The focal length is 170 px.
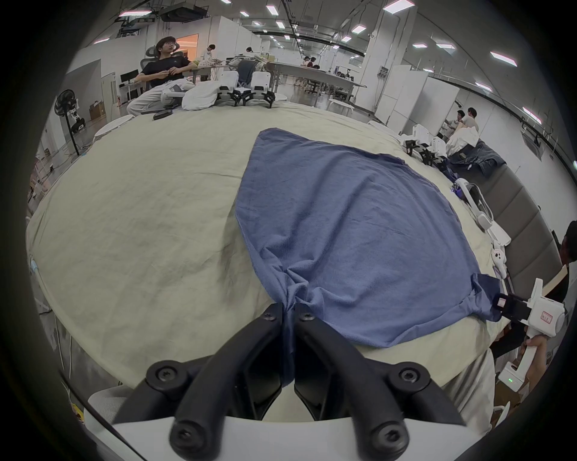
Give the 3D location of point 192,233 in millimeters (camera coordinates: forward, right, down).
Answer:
(192, -122, 3)

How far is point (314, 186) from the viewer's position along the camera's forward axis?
0.296m

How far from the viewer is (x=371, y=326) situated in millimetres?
159

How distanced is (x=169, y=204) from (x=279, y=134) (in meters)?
0.322

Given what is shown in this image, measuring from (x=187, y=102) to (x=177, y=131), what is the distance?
342 millimetres

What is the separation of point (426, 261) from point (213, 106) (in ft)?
3.029

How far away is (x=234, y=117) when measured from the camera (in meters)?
0.491

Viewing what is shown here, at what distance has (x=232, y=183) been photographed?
0.263 meters

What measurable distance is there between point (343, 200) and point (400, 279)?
0.534 feet

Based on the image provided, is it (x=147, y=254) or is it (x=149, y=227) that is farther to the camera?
(x=149, y=227)

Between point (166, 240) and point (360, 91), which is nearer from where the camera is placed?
point (166, 240)

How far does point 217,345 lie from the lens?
124mm

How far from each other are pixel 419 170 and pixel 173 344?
880 millimetres

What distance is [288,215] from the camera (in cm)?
23.7

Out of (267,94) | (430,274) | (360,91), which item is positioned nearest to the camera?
(430,274)

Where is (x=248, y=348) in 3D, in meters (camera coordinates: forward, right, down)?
(0.062, -0.018, 0.052)

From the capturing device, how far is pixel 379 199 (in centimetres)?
31.9

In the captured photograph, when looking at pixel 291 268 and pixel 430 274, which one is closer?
pixel 291 268

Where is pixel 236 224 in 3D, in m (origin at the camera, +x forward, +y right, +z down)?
(0.214, -0.068, -0.008)

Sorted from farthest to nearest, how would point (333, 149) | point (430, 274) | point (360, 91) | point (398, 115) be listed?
1. point (360, 91)
2. point (398, 115)
3. point (333, 149)
4. point (430, 274)

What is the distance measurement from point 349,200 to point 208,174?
0.254 meters

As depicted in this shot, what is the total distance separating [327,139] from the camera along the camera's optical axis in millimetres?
478

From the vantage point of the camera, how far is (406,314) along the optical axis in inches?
6.82
